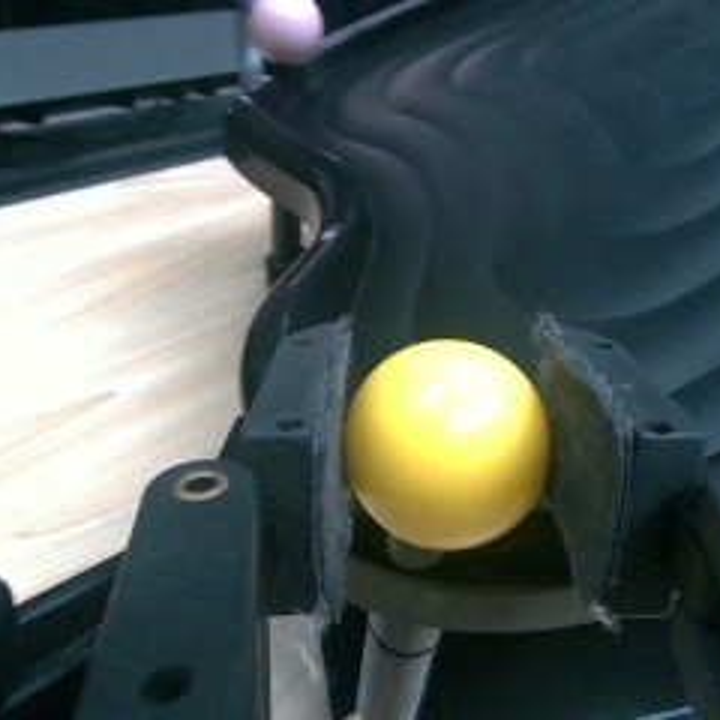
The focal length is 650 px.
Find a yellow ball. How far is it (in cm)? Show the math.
Position in the image: (448, 433)
Edge pixels: (374, 518), (518, 374)
Size in pixels = sqrt((518 - 374)^2 + (518 - 374)^2) = 204 px
True size ≈ 2.7 cm
Depth = focal length * true size / size in pixels = 650 * 2.7 / 204 = 8.6 cm
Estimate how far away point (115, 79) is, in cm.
156.6
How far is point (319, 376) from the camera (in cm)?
8.4
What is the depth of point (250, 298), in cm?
34.5
